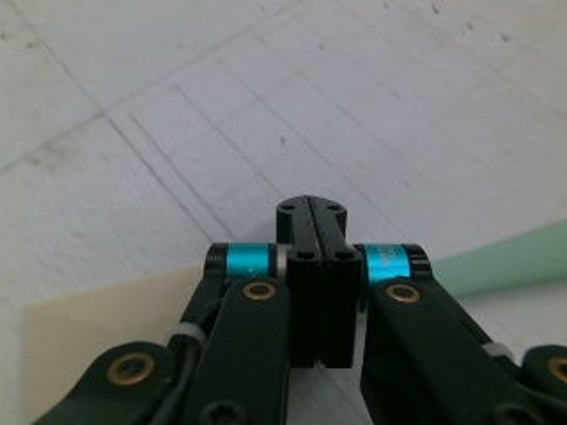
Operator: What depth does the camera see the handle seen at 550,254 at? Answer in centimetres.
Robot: ~11.7 centimetres
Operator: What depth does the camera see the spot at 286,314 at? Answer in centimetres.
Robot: ~6.4 centimetres
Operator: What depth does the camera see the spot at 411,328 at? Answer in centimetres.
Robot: ~6.2 centimetres
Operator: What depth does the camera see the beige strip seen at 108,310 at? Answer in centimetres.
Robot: ~10.4 centimetres
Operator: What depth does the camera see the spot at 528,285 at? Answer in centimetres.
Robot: ~11.4 centimetres
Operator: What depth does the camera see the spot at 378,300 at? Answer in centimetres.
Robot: ~6.9 centimetres
